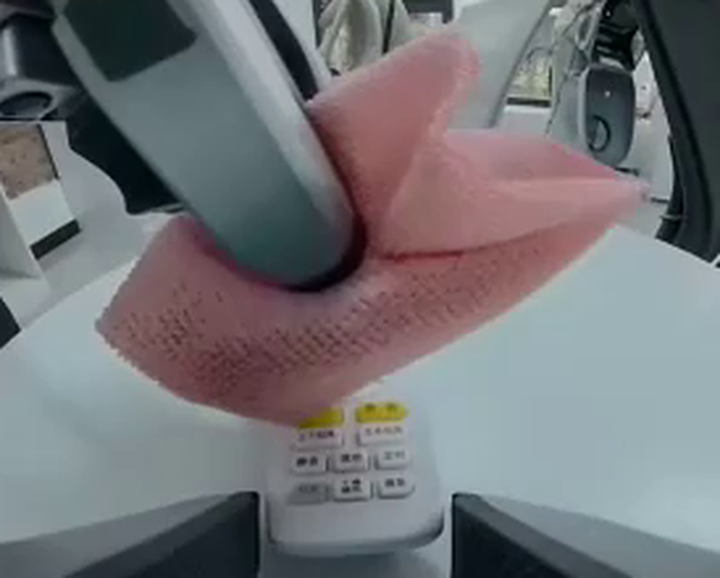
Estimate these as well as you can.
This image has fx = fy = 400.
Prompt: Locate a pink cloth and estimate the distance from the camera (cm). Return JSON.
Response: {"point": [377, 248], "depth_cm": 9}

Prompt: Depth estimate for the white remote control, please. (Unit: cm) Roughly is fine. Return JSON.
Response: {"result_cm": 8}

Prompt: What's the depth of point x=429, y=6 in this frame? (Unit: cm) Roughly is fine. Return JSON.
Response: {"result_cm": 230}

